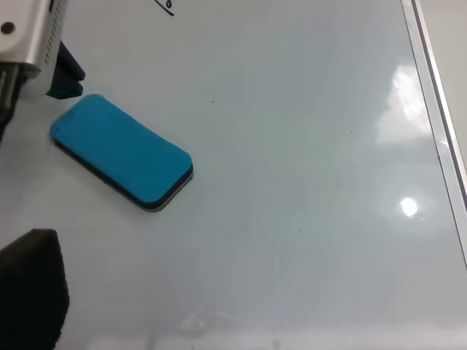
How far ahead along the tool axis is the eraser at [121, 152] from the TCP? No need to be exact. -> Looks like 10 inches.
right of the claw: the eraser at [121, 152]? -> No
